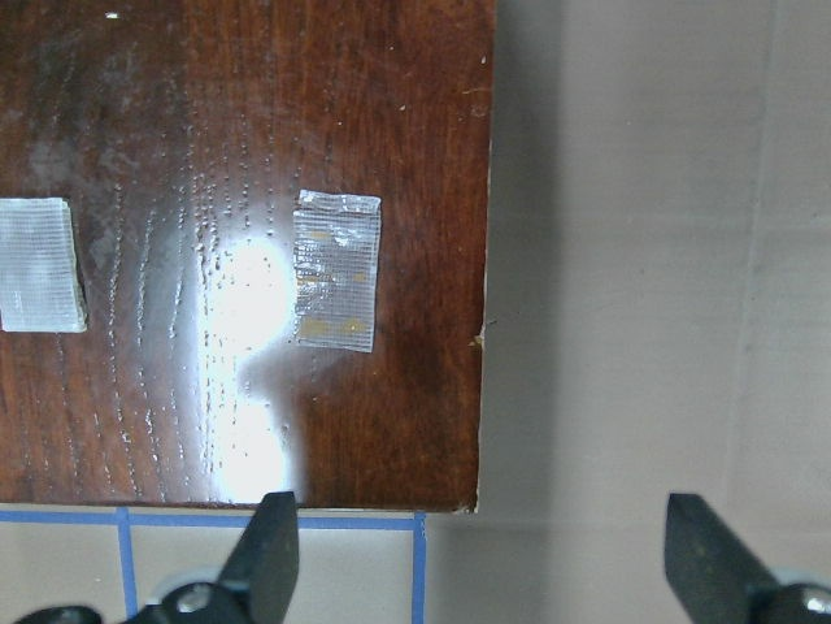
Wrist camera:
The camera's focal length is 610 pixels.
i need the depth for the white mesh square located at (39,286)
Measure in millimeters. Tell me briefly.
Estimated at 239 millimeters.
